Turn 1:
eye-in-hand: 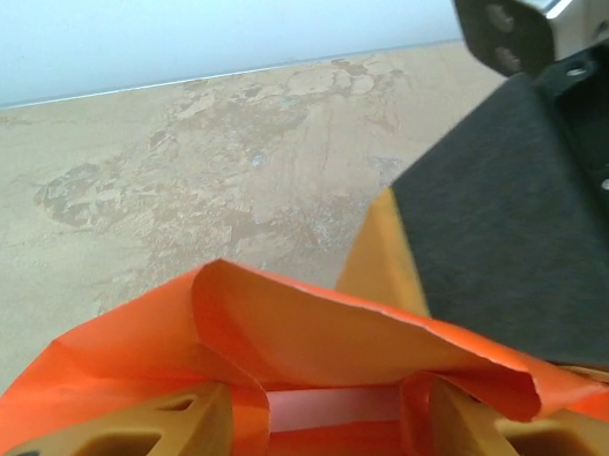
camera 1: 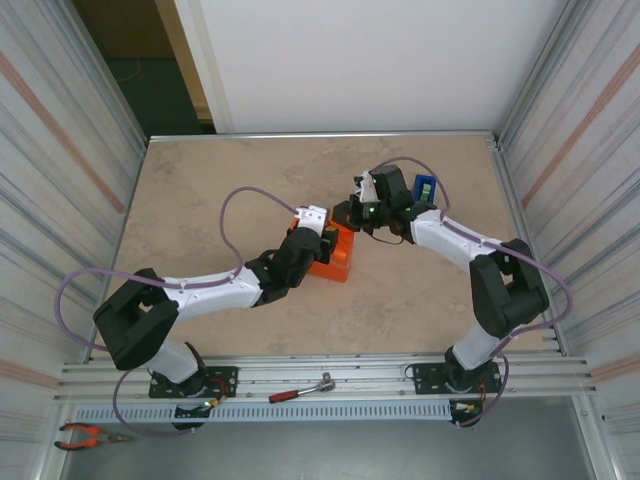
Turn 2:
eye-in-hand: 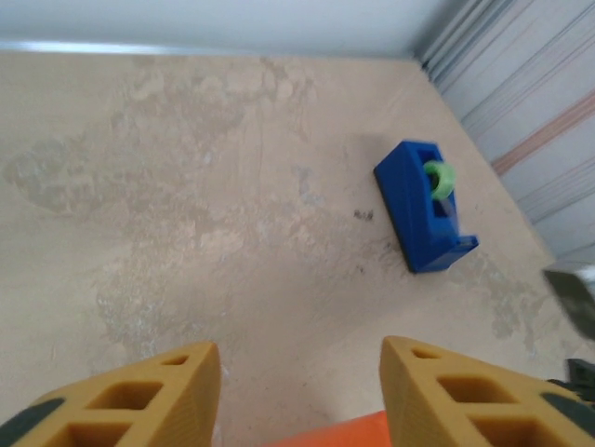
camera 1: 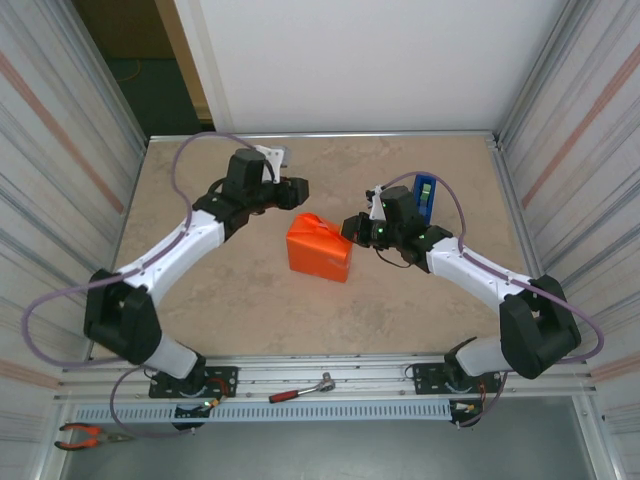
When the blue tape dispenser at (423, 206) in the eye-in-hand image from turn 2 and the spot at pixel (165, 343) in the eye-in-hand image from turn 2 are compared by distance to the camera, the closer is the spot at pixel (165, 343) in the eye-in-hand image from turn 2.
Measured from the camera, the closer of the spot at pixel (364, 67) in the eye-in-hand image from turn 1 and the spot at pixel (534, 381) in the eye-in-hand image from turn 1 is the spot at pixel (534, 381) in the eye-in-hand image from turn 1.
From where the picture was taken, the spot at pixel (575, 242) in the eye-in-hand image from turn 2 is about 61.0 cm away.
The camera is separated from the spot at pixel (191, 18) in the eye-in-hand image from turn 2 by 49.1 cm.
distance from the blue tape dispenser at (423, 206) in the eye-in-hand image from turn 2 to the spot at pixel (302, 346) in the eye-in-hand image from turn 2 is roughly 21.0 cm
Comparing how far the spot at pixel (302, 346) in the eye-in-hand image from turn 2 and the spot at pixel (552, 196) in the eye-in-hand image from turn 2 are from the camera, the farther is the spot at pixel (552, 196) in the eye-in-hand image from turn 2.
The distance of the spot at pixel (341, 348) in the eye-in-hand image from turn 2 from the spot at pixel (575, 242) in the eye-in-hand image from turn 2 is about 51.3 cm.
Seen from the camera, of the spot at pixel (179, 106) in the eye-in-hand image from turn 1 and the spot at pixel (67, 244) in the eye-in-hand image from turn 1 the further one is the spot at pixel (179, 106) in the eye-in-hand image from turn 1.
